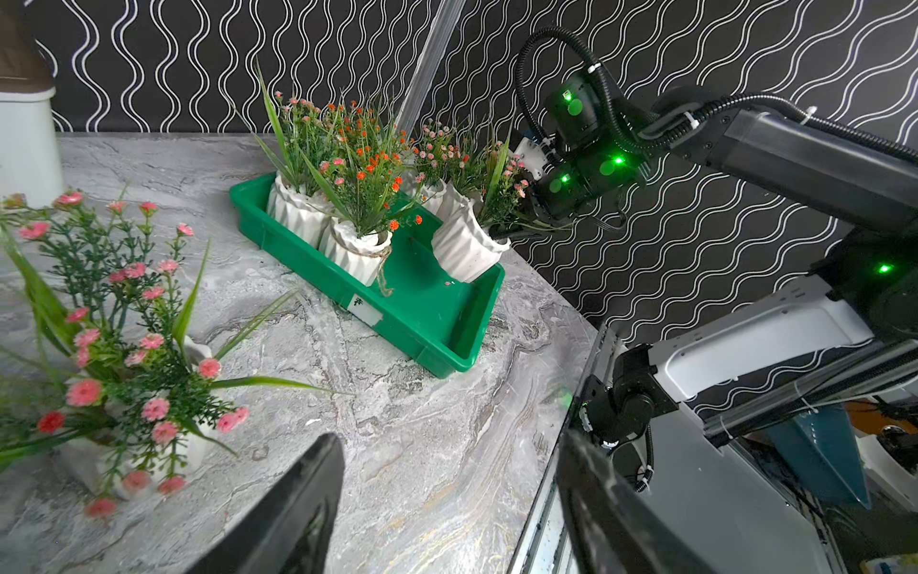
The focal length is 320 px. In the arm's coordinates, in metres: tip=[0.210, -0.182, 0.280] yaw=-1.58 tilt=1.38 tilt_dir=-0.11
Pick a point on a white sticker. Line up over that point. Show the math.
White sticker: pixel (365, 312)
Spot straight below the gripper: below the image
Offset right in the image: about -0.005 m
Offset up in the image: about 0.257 m
Image right, in the arm's axes = (cos(yaw), sin(yaw)) = (cos(-1.58), sin(-1.58)) = (-0.009, -1.000)
Image up, in the arm's axes = (-sin(yaw), cos(yaw)) = (1.000, -0.009)
Move = offset right * image right + offset up * image up = -0.005 * (-0.009, -1.000) + 0.257 * (1.000, -0.009) = (0.257, 0.003) m
Target = tip + move = (0.210, -0.182) + (0.257, 0.003) = (0.467, -0.179) m
Distance to move = sqrt(0.257^2 + 0.003^2) = 0.257 m
Already lined up (within 0.02 m)? 0.257 >= 0.02, so no
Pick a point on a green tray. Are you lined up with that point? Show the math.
Green tray: pixel (431, 317)
Spot straight below the gripper: below the image
Offset right in the image: about 0.101 m
Offset up in the image: about 0.314 m
Image right, in the arm's axes = (cos(yaw), sin(yaw)) = (cos(-1.58), sin(-1.58)) = (-0.009, -1.000)
Image up, in the arm's axes = (-sin(yaw), cos(yaw)) = (1.000, -0.009)
Move = offset right * image right + offset up * image up = 0.101 * (-0.009, -1.000) + 0.314 * (1.000, -0.009) = (0.313, -0.104) m
Target = tip + move = (0.210, -0.182) + (0.313, -0.104) = (0.523, -0.286) m
Distance to move = sqrt(0.313^2 + (-0.104)^2) = 0.330 m
Lined up (within 0.02 m)? 0.330 >= 0.02, so no
